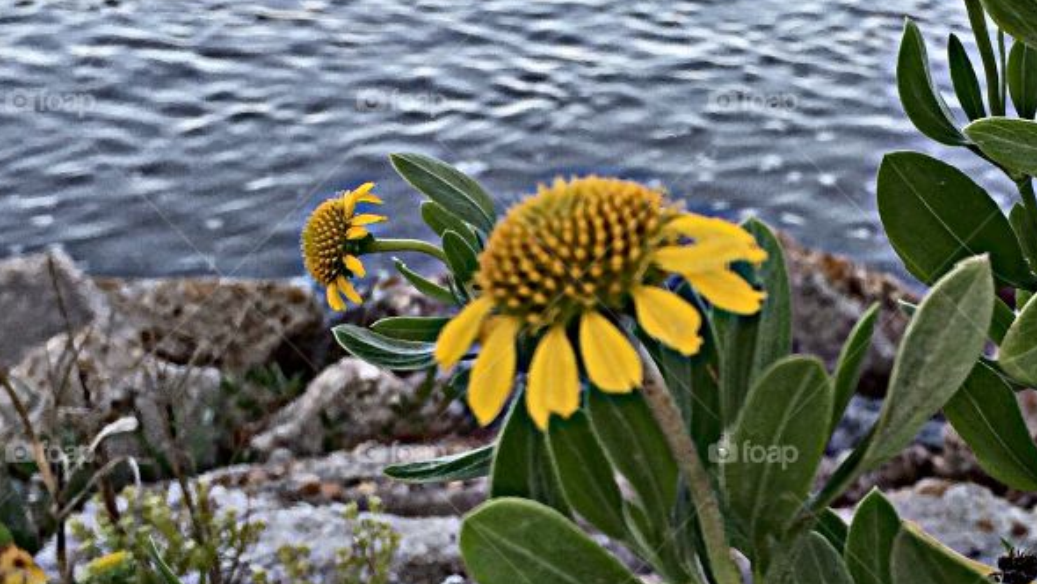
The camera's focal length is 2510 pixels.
Question: the depth at the yellow flower at pixel (587, 287)? Use cm. Digits only.
Answer: 39.3

Question: i need the depth for the plant stem at pixel (695, 488)
Use cm. Digits only.
Answer: 39.0

Question: How long does the yellow flower at pixel (587, 287) measure from end to end? Use cm. Digits only.
Answer: 5.2

Question: The yellow flower at pixel (587, 287) is how far from the plant stem at pixel (695, 488)? Use cm. Digits only.
Answer: 3.6

